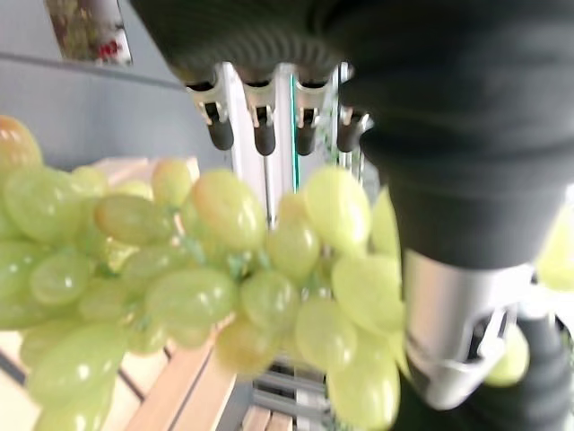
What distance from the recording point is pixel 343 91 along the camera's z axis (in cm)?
6.6

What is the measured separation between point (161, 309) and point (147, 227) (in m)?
0.037

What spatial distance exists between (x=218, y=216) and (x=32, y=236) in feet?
0.253

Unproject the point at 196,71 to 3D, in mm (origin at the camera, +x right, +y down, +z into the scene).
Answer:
(-31, -51, 90)

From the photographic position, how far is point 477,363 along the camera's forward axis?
75 mm

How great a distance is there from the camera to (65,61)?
376 millimetres

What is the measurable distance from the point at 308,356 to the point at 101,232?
10.2cm

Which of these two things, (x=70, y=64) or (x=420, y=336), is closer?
(x=420, y=336)

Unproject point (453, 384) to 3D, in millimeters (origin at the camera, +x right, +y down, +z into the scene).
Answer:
(45, 43, 79)

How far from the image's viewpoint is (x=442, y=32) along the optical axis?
0.145ft

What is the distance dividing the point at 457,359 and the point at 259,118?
145 millimetres

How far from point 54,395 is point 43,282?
4.1cm

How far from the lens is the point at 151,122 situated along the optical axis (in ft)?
1.664

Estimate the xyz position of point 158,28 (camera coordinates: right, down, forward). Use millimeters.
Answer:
(-34, -51, 70)

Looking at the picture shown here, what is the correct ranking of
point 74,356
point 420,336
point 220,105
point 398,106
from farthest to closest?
point 220,105 → point 74,356 → point 420,336 → point 398,106

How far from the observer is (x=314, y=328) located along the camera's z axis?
0.344 feet

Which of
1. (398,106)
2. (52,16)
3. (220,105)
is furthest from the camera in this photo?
(52,16)

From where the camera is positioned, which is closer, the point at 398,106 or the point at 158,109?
the point at 398,106

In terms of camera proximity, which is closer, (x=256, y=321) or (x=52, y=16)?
(x=256, y=321)

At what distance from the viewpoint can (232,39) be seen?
0.071 m

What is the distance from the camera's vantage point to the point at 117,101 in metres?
0.447

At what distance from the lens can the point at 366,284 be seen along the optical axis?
10.4 cm

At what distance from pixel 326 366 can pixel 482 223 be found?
7.4 cm
